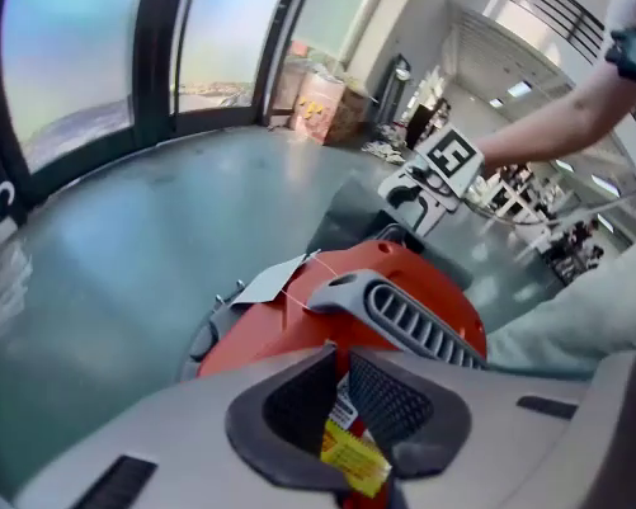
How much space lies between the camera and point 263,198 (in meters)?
0.860

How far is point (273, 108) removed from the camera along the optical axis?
4.224ft

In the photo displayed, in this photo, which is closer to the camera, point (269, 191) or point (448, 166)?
point (448, 166)

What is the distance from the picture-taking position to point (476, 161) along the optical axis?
19.3 centimetres

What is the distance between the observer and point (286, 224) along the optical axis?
0.802 m

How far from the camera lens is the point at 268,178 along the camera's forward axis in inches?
37.99

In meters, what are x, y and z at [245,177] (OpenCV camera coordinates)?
(-0.372, -0.393, 0.925)

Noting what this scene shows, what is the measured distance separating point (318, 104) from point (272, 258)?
49.80 inches

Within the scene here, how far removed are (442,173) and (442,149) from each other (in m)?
0.037

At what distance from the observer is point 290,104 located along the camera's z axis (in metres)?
1.326

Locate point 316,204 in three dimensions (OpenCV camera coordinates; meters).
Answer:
(-0.008, -0.245, 0.934)

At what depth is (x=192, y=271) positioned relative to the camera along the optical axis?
57.8 centimetres

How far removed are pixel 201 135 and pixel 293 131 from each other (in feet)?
2.363

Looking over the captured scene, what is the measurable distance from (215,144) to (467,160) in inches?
52.62

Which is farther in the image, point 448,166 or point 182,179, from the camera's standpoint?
point 182,179

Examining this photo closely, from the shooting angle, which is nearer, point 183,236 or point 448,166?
point 448,166

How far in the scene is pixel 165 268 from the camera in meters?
0.555
